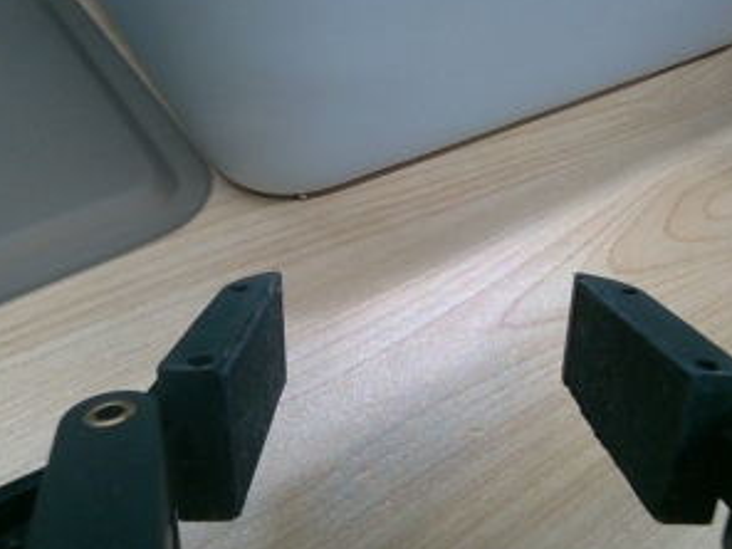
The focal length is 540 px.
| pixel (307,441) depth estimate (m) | 0.126 |
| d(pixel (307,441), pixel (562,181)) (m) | 0.131 |
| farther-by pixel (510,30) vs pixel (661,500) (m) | 0.099 |
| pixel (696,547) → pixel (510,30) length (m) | 0.151 |
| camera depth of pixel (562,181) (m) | 0.194 |
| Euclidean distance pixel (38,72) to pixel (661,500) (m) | 0.242 |
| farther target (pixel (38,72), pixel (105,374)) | pixel (38,72) |
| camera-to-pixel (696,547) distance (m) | 0.114 |
